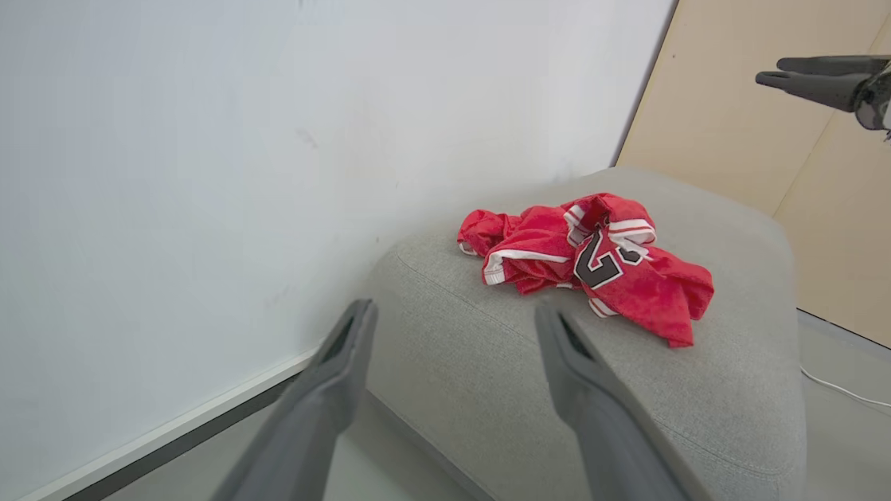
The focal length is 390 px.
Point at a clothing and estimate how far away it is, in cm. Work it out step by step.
Position in the image: (568, 246)
Endpoints: (472, 212), (713, 294)
Span in pixels = sqrt((713 - 472)**2 + (294 - 212)**2) = 255 px
Real span ~ 30.9 cm
Depth = focal length * real span / span in pixels = 390 * 30.9 / 255 = 47.3 cm
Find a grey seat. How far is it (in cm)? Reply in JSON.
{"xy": [455, 371], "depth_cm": 46.8}
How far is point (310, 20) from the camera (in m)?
0.435
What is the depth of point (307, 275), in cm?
61.2
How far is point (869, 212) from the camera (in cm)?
109.0
